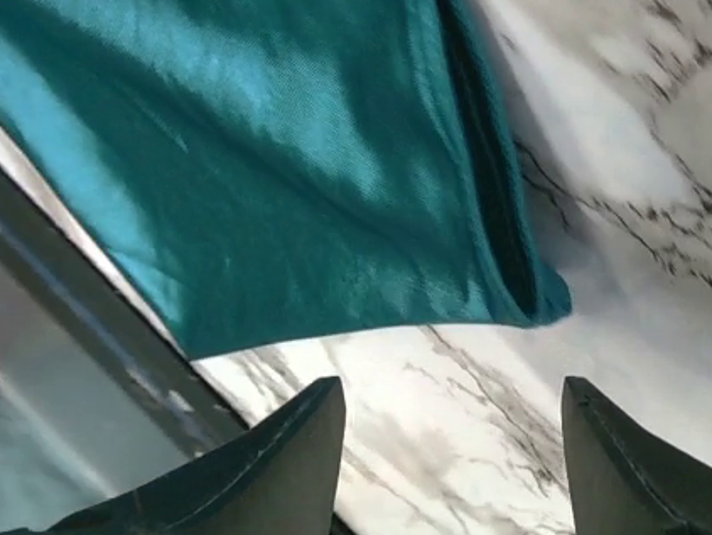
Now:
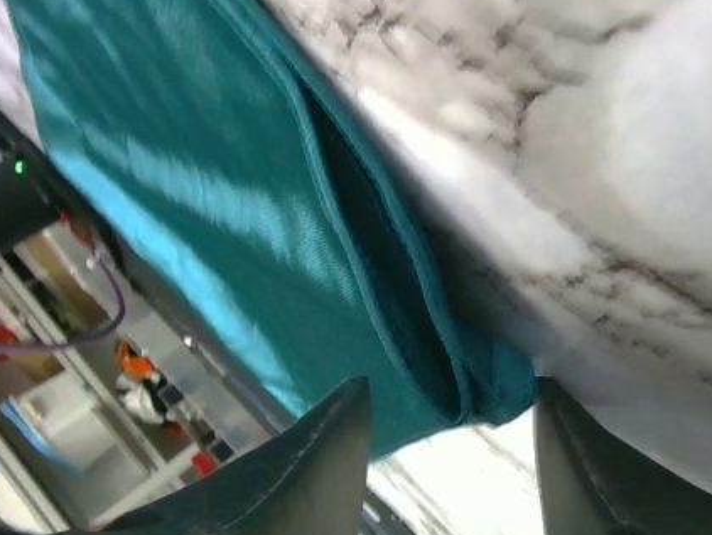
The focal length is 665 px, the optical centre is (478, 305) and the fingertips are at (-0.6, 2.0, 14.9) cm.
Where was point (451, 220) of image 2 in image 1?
[536, 135]
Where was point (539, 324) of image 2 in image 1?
[584, 242]
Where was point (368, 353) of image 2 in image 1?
[323, 239]
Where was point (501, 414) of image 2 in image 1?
[539, 319]
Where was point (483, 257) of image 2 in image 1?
[556, 175]
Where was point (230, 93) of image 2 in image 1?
out of view
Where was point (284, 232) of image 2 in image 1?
[272, 97]
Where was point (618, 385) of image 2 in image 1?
[646, 302]
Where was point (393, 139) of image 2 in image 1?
[510, 47]
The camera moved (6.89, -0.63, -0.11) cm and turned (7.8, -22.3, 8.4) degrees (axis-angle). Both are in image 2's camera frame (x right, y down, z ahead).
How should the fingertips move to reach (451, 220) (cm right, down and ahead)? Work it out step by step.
Match in image 1: (536, 135)
Lens distortion: small
Corrected for the turn = (536, 135) rotated by (-7.8, 22.3, -8.4) degrees = (792, 189)
Shift in x = 792 - 451 = 341 px
Pixels from centre = 792 - 478 = 314 px
Depth = (focal length × move right - pixels from centre × move ahead) / shift = (665 × 6.89 - 314 × (-0.11)) / 341 = (4581.85 - (-34.54)) / 341 = 4616.39 / 341 = 13.5 cm
Right of the camera = (x - centre x) × depth / focal length = (451 - 478) × 13.5 / 665 = -0.5 cm
Down from the camera = (y - centre y) × depth / focal length = (220 - 305) × 13.5 / 665 = -1.7 cm
From the fingertips = (right, down, depth) - fingertips = (-0.5, -1.7, 13.5) - (-0.6, 2.0, 14.9) = (0.1, -3.7, -1.4) cm
Would closing now pinch that exact spot? no
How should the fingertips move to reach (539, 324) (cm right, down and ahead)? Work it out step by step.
Match in image 1: (584, 242)
Lens distortion: small
Corrected for the turn = (584, 242) rotated by (-7.8, 22.3, -8.4) degrees = (875, 293)
Shift in x = 875 - 539 = 336 px
Pixels from centre = 875 - 478 = 397 px
Depth = (focal length × move right - pixels from centre × move ahead) / shift = (665 × 6.89 - 397 × (-0.11)) / 336 = (4581.85 - (-43.67)) / 336 = 4625.52 / 336 = 13.8 cm
Right of the camera = (x - centre x) × depth / focal length = (539 - 478) × 13.8 / 665 = 1.3 cm
Down from the camera = (y - centre y) × depth / focal length = (324 - 305) × 13.8 / 665 = 0.4 cm
From the fingertips = (right, down, depth) - fingertips = (1.3, 0.4, 13.8) - (-0.6, 2.0, 14.9) = (1.9, -1.6, -1.1) cm
Would closing now pinch that exact spot? no
